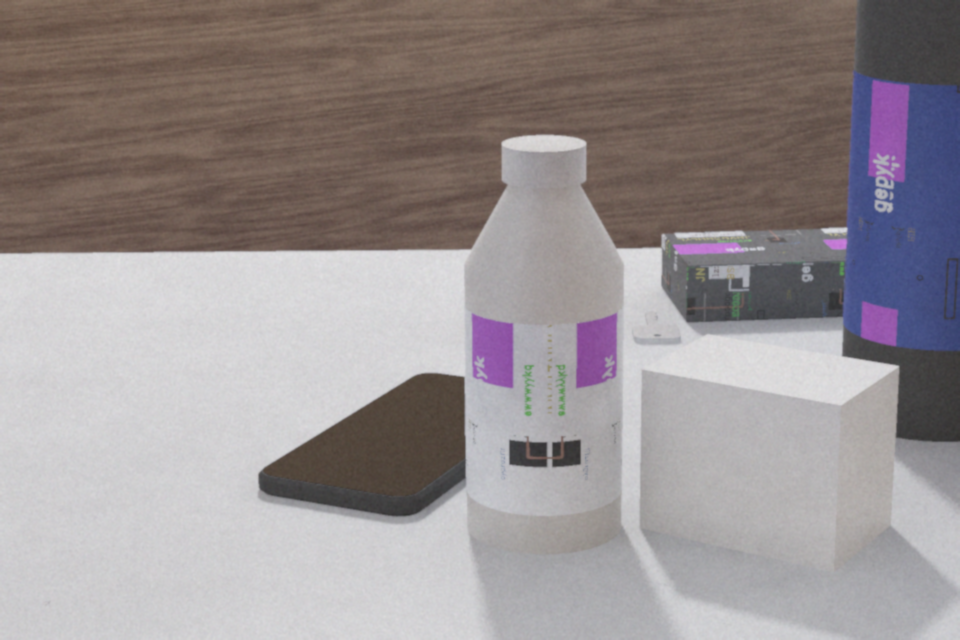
Find the distance between the box at (755, 274) and the phone at (382, 452). Measure in centimeters.
27.9 cm
I want to know how far the bottle at (544, 360) is from point (547, 132). Measure in centimeters.
276.7 cm
In three-dimensional space, how far apart are point (549, 19) and the key at (655, 331) in centimeters?
246.7 cm
I need to know which is nearer the camera, the key at (655, 331) or the bottle at (544, 360).
the bottle
